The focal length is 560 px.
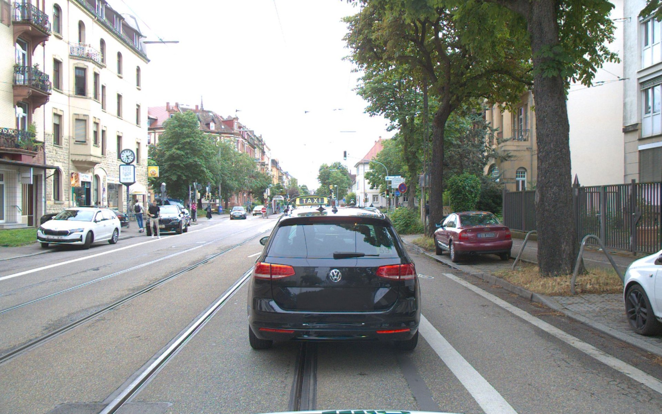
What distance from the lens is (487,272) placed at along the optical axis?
12.6 meters

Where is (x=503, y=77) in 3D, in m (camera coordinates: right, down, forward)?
(6.90, -4.96, 22.95)

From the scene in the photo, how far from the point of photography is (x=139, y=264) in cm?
1462

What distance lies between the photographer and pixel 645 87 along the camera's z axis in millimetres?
25398

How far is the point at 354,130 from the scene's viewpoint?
56.4 meters

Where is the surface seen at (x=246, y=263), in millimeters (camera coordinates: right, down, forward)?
(-2389, 1515, 14789)

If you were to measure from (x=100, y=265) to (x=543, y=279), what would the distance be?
11.1 m

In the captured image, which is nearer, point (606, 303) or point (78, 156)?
point (606, 303)

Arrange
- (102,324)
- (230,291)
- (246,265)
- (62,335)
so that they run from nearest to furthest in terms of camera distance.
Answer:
1. (62,335)
2. (102,324)
3. (230,291)
4. (246,265)

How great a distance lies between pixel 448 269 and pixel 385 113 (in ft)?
73.6

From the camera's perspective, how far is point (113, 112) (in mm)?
46815

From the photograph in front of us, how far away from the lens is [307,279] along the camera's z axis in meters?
5.03

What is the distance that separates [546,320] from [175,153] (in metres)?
67.1

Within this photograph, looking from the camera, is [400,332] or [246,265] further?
[246,265]

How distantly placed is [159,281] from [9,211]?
83.0 feet

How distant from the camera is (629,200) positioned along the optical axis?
16031 mm

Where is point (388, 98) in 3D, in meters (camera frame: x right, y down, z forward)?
(2.94, -5.72, 31.74)

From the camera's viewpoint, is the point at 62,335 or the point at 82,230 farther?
the point at 82,230

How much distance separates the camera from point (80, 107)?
3881 centimetres

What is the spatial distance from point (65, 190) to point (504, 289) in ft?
113

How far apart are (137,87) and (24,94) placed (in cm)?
2174

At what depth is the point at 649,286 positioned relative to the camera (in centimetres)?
680

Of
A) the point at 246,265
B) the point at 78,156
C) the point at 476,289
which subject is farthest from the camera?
the point at 78,156
